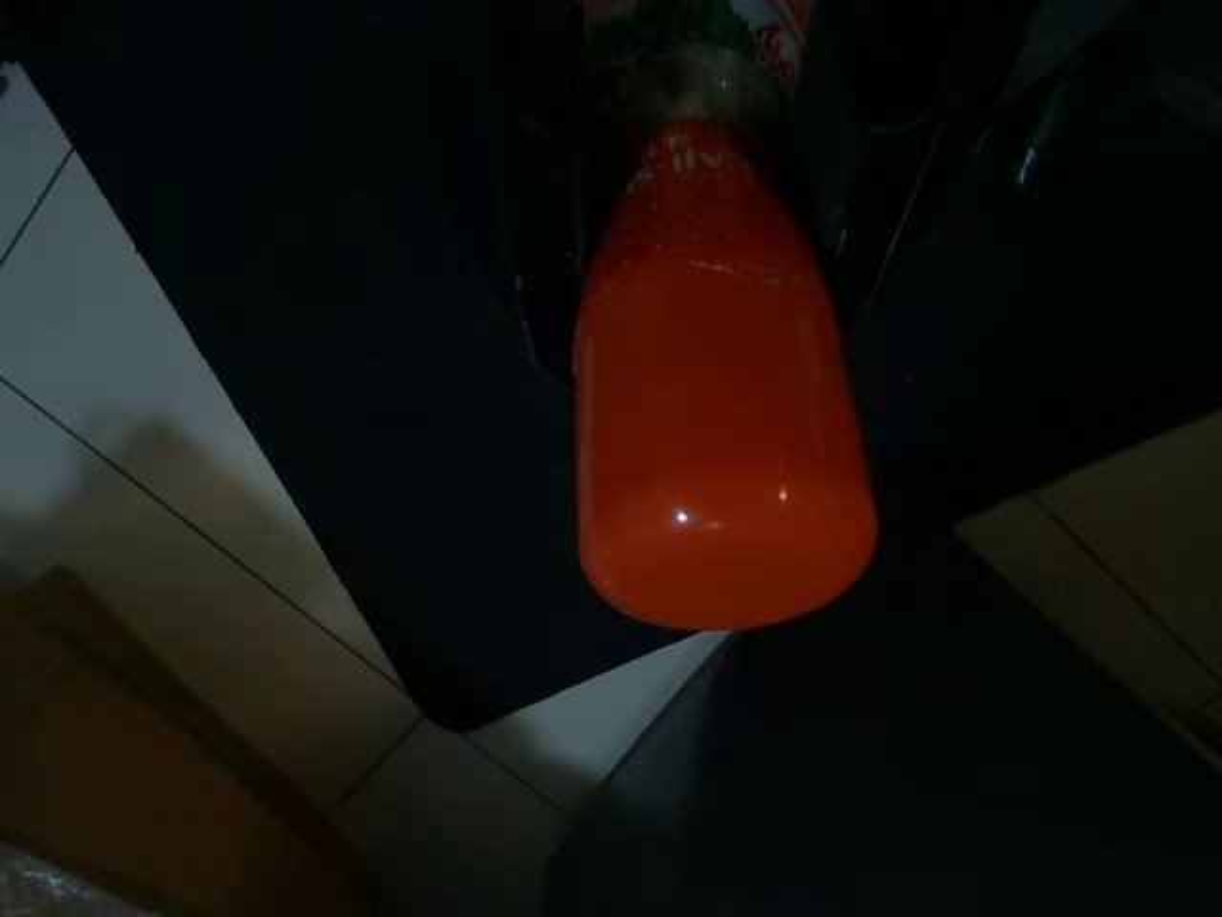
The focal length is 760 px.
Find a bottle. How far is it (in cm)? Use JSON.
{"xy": [728, 505], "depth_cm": 6.3}
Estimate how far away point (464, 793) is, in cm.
85.6
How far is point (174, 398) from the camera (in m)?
0.71
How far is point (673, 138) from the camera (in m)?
0.08
